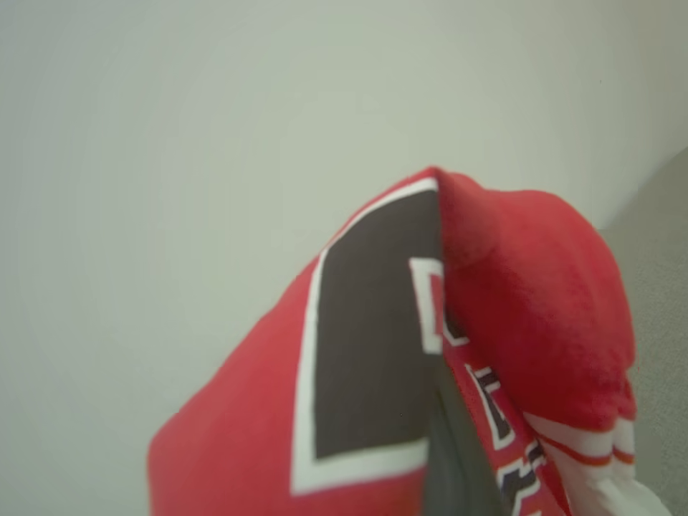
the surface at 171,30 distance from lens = 29.8 cm
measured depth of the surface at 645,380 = 28.9 cm
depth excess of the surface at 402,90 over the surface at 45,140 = 12.8 cm
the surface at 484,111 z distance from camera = 46.6 cm
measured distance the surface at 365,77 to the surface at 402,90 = 5.0 cm
